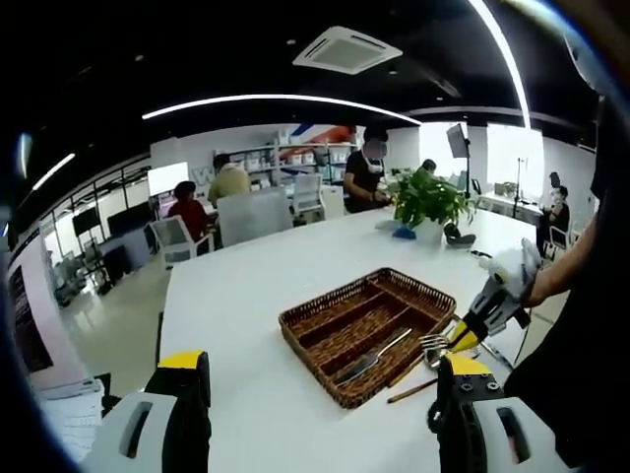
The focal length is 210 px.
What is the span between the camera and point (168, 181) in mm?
3236

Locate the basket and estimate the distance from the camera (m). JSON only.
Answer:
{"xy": [326, 299], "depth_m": 0.487}

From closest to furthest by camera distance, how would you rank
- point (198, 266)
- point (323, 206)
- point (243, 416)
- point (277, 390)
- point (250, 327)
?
1. point (243, 416)
2. point (277, 390)
3. point (250, 327)
4. point (198, 266)
5. point (323, 206)

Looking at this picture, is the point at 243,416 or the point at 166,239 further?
the point at 166,239

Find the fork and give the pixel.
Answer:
(433, 346)

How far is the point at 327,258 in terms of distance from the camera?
0.733m

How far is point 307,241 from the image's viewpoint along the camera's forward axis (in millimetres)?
883

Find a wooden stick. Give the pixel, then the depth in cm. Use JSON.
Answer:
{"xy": [412, 391], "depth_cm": 28.4}

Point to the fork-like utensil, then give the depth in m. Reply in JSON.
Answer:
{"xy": [370, 359], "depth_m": 0.352}

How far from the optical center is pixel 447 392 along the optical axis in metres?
0.066

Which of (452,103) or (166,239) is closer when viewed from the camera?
(166,239)

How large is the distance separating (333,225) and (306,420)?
91.7 centimetres

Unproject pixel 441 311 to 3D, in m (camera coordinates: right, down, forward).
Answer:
(0.286, 0.144, 0.445)

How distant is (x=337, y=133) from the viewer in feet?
15.075

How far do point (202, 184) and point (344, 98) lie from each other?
359.1cm

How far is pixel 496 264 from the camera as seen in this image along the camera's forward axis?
0.696 ft

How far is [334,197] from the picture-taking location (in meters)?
2.649

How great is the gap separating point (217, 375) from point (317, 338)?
0.222 meters

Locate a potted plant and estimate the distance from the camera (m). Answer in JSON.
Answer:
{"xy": [426, 203], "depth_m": 0.769}

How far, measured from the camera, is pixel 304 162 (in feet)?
13.745

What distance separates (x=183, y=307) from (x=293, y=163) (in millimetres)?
4207

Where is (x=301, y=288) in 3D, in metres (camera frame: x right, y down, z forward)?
(-0.067, 0.097, 0.577)
